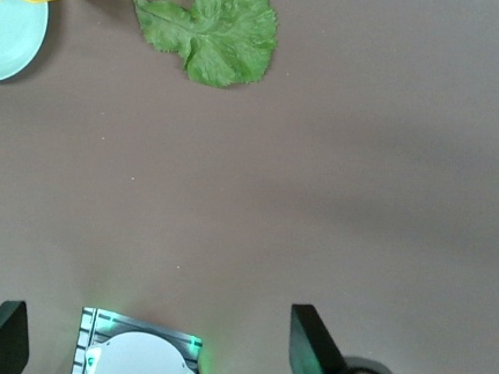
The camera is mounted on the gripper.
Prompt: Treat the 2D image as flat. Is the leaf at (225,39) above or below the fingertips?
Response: Above.

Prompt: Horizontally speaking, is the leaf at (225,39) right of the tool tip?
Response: yes

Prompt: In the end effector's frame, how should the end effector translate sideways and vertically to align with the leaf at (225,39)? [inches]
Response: 2.0 in right / 5.7 in up.

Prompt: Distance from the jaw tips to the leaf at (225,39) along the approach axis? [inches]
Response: Approx. 14.4 in.

